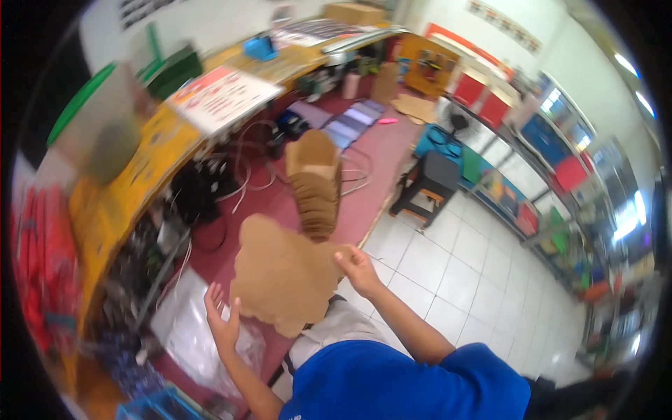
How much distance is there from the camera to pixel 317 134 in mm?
437

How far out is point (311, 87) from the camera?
1100 millimetres

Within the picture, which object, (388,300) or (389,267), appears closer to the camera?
(388,300)

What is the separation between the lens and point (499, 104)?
3.430 feet

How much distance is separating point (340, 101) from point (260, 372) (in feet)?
4.353

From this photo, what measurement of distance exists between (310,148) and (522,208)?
7.603 feet

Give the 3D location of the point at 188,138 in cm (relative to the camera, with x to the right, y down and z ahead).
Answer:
(-32.9, -17.8, 35.5)

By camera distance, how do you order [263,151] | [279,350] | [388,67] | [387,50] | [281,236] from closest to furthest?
1. [281,236]
2. [279,350]
3. [263,151]
4. [388,67]
5. [387,50]

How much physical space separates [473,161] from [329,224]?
6.121 ft

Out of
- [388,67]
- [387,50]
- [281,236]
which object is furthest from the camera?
[387,50]

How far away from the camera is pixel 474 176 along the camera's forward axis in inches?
69.31

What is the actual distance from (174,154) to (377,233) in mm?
1442

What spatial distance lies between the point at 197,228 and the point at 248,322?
0.392 m

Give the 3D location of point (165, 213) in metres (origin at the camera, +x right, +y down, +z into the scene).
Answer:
(-0.661, -0.030, 0.613)

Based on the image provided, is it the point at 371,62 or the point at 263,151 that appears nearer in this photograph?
the point at 263,151

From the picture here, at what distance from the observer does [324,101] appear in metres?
1.099

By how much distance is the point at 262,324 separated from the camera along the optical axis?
596mm

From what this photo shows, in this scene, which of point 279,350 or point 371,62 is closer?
point 279,350

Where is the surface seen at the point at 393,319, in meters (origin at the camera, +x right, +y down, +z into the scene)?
(0.114, 0.211, 0.417)

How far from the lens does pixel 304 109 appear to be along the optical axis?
961 mm

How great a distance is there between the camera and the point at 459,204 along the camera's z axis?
171.4cm

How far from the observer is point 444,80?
112.6 centimetres

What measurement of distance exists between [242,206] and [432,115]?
1.205m
